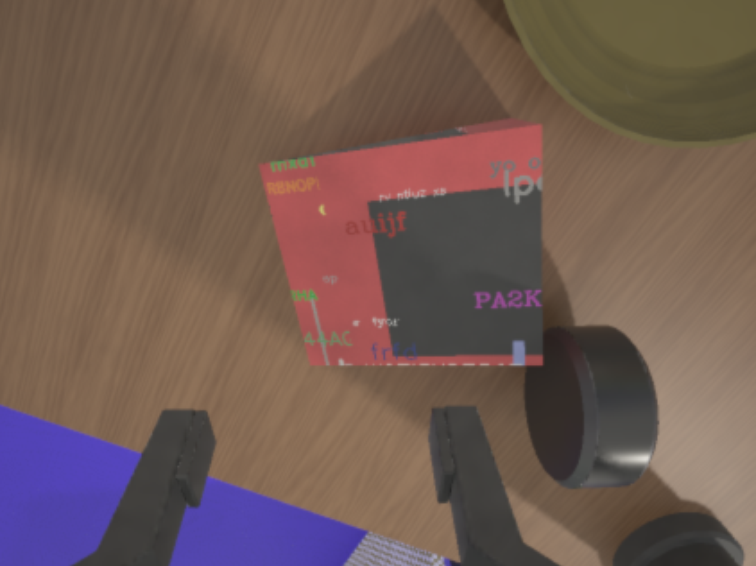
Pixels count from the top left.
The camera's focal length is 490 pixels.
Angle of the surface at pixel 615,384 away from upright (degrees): 41
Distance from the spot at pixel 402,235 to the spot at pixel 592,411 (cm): 12.0
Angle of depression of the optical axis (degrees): 68
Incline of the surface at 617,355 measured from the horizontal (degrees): 69
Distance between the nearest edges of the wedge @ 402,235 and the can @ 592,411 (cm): 0.7
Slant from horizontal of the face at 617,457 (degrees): 1
